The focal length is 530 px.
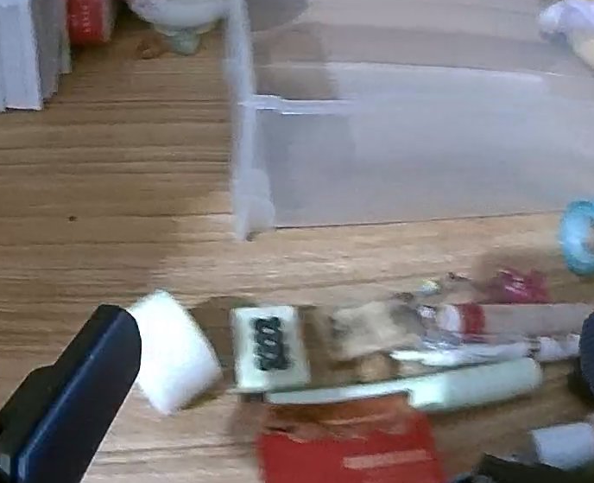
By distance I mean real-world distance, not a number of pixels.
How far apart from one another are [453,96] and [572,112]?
140 millimetres

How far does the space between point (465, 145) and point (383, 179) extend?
4.0 cm

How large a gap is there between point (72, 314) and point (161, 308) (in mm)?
62

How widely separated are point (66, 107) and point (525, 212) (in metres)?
0.276

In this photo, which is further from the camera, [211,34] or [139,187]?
[211,34]

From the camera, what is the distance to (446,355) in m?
0.206

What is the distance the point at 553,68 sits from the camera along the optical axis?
367 mm

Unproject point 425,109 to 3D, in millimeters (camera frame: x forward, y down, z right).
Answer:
(201, -52, 51)

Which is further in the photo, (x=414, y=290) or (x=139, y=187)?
(x=139, y=187)

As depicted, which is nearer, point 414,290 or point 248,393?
point 248,393

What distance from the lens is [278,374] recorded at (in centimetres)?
18.7

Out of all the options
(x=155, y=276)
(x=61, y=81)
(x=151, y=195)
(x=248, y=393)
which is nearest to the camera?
(x=248, y=393)

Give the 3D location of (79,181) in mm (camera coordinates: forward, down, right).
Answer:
(258, -27, -113)

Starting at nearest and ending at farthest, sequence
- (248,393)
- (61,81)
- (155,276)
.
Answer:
(248,393), (155,276), (61,81)

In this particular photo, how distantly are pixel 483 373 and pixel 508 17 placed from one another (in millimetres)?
275

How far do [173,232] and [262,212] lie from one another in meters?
0.043

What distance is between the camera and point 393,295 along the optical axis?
23.5 cm

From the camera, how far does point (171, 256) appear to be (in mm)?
236

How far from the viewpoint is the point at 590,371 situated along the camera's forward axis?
3.86 inches

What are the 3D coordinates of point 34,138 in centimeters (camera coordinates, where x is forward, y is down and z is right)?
(27.4, -5.3, -15.1)

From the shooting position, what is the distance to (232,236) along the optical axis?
0.248 m

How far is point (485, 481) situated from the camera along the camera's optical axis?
0.515ft

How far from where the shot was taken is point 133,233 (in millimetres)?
241
